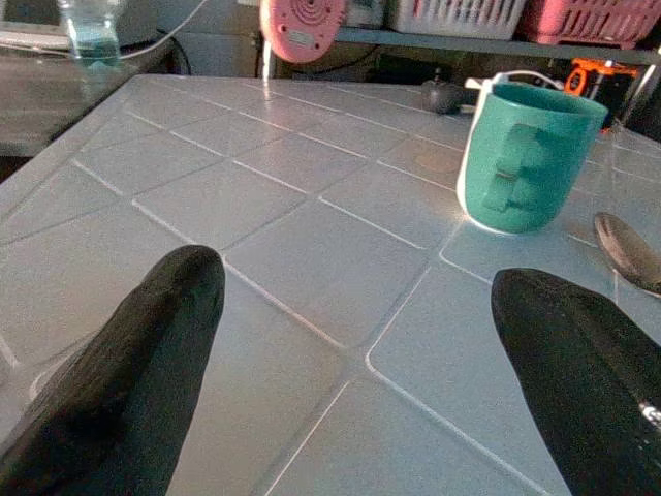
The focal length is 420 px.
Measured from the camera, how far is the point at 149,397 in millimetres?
63

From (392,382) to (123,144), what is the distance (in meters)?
0.36

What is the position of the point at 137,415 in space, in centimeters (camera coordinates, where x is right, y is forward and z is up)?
(-2.8, 6.0, -2.4)

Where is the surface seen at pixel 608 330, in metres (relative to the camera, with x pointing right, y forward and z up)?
(0.046, 0.070, -0.013)

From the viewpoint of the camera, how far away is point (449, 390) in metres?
0.19

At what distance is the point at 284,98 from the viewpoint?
0.60 m

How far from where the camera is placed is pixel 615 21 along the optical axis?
739 millimetres

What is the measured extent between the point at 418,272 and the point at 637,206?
26.6 cm

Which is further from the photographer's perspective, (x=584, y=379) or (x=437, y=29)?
(x=437, y=29)

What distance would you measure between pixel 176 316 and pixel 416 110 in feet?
1.92

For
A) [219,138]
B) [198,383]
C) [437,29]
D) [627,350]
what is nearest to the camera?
[627,350]

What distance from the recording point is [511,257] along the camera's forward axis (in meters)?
0.28

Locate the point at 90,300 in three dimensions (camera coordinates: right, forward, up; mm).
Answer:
(-126, 219, -26)

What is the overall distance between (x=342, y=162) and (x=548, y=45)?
1.890ft

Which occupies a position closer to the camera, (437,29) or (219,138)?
(219,138)

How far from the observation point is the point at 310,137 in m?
0.46

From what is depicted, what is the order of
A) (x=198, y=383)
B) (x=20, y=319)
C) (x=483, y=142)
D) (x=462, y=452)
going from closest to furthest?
(x=198, y=383)
(x=462, y=452)
(x=20, y=319)
(x=483, y=142)

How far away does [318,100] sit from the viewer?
23.77 inches

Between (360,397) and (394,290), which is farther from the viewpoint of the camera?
(394,290)

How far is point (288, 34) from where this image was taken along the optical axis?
2.015ft

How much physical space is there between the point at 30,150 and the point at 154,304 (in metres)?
0.44

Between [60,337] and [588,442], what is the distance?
0.697 ft

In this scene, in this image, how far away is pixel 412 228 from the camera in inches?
12.20
